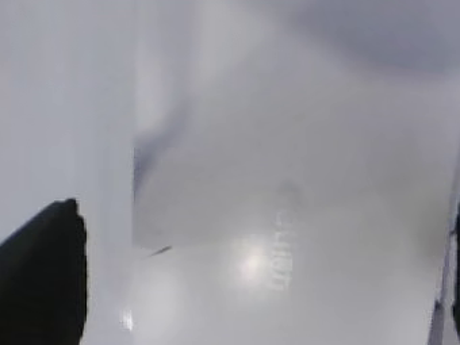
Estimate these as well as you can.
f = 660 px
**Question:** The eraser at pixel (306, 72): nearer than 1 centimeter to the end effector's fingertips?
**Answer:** No.

